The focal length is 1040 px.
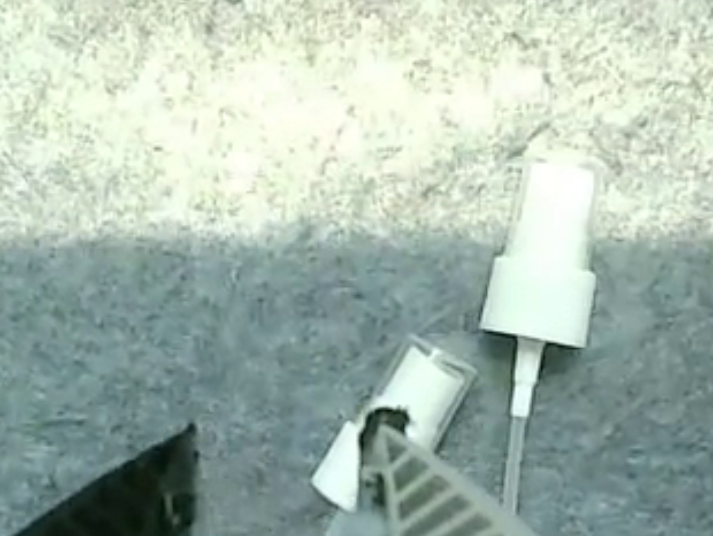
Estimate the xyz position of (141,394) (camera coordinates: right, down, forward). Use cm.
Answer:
(-5.1, 3.0, 24.4)

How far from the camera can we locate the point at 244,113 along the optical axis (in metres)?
0.244

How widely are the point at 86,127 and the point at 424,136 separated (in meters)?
0.080

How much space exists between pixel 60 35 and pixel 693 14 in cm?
14.4

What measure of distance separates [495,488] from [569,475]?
0.66 inches

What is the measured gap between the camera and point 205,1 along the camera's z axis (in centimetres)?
24.3

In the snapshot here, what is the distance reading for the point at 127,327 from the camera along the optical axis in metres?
0.244

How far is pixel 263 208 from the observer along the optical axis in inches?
9.60

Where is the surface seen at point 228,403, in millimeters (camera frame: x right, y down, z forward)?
(-30, 32, 244)

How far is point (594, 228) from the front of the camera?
24.2 cm

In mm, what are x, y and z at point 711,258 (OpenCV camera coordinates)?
(78, -2, 244)

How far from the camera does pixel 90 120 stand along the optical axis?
0.244 meters

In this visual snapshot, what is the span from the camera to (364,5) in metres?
0.243

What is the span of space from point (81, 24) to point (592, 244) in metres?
0.128

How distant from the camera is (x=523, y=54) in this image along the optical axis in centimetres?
24.4

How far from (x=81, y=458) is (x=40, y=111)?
85 millimetres

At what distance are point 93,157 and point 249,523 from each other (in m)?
0.095

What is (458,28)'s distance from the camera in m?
0.244
